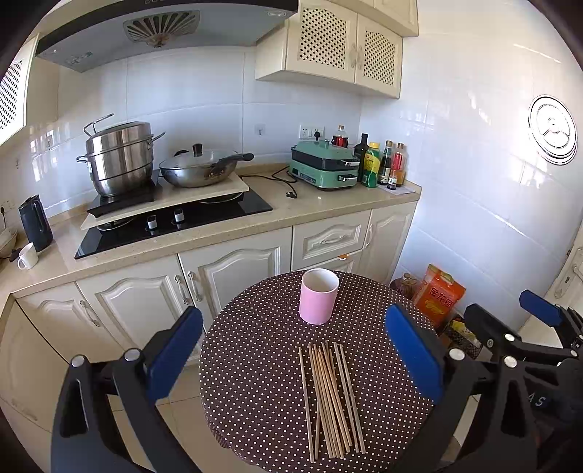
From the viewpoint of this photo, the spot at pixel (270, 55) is 28.1 inches away.
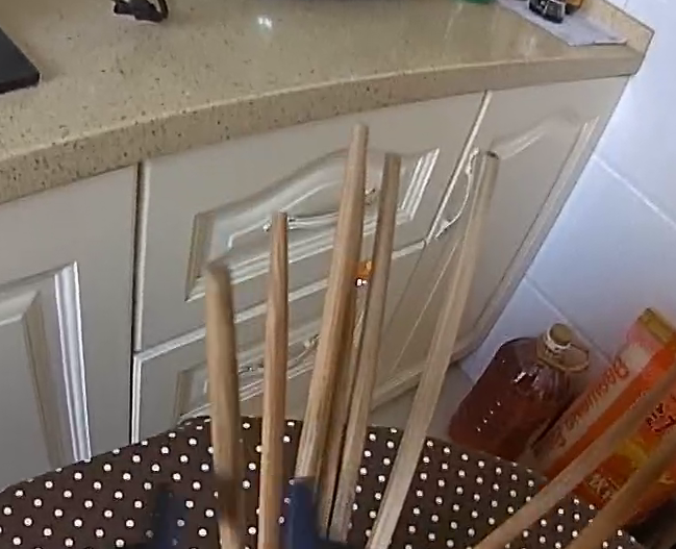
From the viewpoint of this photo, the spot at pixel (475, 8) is 29.6 inches away.
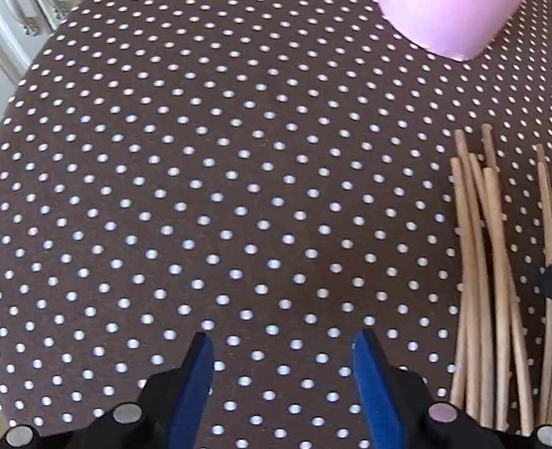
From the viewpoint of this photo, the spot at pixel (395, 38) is 7.8 inches away.
